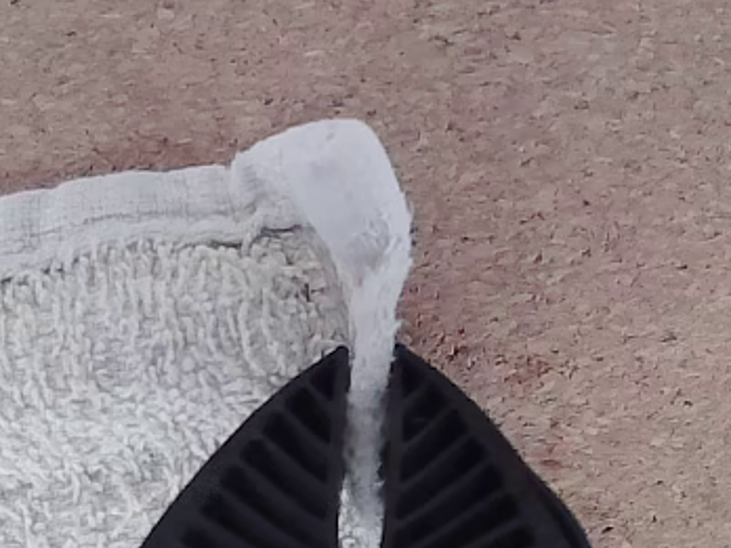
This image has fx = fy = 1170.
Can you measure the spot at pixel (26,301) to the spot at pixel (700,72)? Report lengths in cm. Roughly is fine. Reply in plain English. The actual distance between the spot at pixel (26,301) and the spot at pixel (700,72) is close to 8 cm.
how far is the spot at pixel (368,385) from the spot at pixel (572,194) in real life
Report lengths in cm. Roughly is fine. Reply in plain English. Taking depth into account, the spot at pixel (572,194) and the spot at pixel (368,385) are 3 cm apart.
What is the distance between the camera and the spot at pixel (368,385)? Report lengths in cm. Roughly is fine. Reply in plain English. The distance from the camera to the spot at pixel (368,385) is 13 cm.
